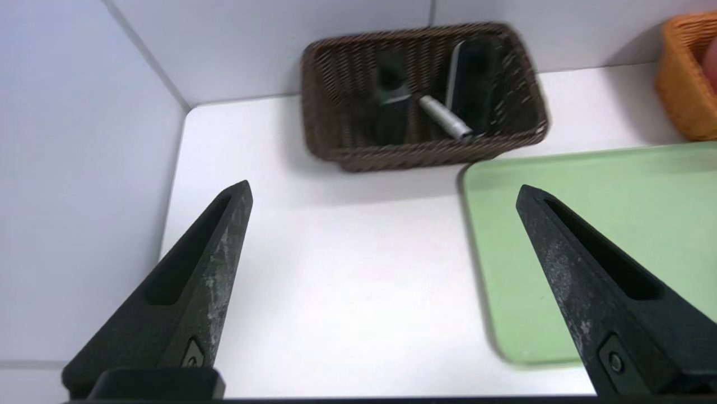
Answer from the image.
In camera coordinates, the surface at (169,289) has a depth of 79 millimetres.
Straight-line distance, the surface at (705,189) to the surface at (690,252): 102 millimetres.
Of the surface at (690,252) and the surface at (662,385), the more distant from the viewpoint is the surface at (690,252).
The 3D distance between the surface at (609,224) and the surface at (662,385) comes to 489 millimetres.
